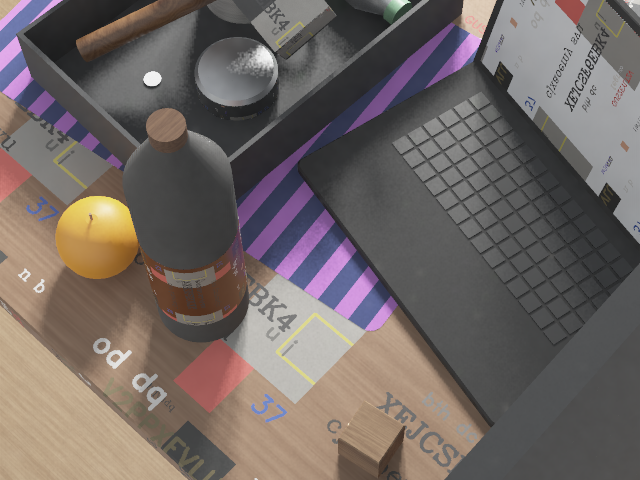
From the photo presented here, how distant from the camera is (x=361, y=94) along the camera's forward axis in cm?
138.0

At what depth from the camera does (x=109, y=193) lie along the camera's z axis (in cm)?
133.5

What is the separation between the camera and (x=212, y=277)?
1147mm

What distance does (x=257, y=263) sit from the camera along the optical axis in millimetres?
1297

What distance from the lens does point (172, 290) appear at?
116.4 centimetres

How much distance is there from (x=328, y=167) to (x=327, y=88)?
0.079 m

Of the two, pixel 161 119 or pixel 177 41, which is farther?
pixel 177 41

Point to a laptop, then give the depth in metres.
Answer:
(502, 192), 1.314 metres

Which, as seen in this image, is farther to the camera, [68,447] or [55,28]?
[68,447]

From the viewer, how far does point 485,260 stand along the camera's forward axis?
128.1cm

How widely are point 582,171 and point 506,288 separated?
14.4cm

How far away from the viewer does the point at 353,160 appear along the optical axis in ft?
4.378

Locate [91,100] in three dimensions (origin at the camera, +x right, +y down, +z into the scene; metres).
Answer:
(-0.221, -0.135, 1.296)

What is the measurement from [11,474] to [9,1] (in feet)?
3.028

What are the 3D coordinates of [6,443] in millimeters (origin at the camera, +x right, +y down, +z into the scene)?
(-494, 321, 2109)

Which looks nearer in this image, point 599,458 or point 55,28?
point 599,458

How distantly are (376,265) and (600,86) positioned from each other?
26.7 cm

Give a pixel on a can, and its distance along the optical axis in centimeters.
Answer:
(237,78), 135.0 centimeters

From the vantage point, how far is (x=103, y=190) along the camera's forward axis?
1337 millimetres
